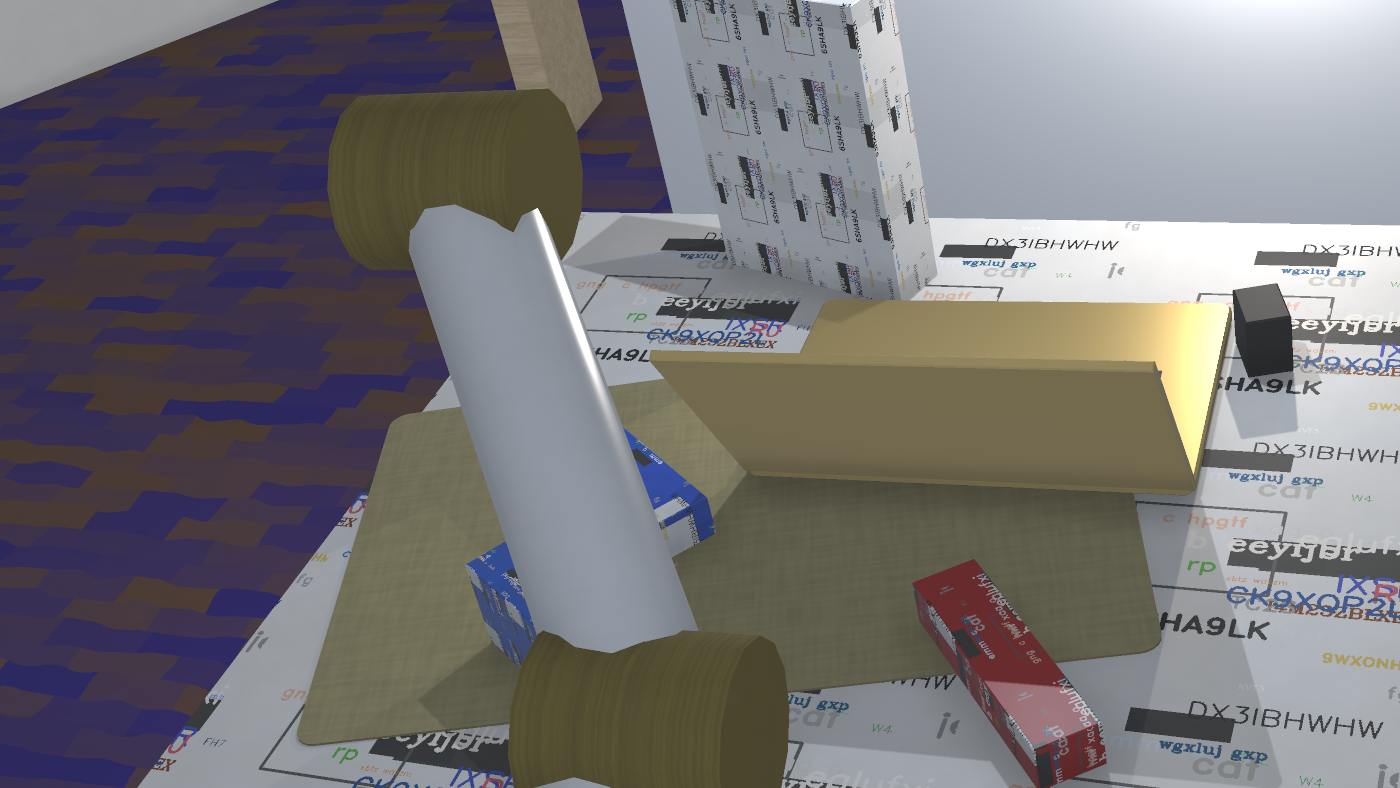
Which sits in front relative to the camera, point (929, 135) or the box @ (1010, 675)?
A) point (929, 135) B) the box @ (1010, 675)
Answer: B
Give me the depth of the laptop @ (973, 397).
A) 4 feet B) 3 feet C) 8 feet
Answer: A
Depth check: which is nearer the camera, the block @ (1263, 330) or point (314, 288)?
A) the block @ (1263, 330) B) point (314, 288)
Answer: A
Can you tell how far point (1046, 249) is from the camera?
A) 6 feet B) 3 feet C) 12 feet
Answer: A
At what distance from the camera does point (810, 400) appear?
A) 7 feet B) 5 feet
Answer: B
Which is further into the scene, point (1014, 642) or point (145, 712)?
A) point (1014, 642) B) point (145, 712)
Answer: B
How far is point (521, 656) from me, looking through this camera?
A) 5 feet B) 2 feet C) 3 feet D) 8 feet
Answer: A
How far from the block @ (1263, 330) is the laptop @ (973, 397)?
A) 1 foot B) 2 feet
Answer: A
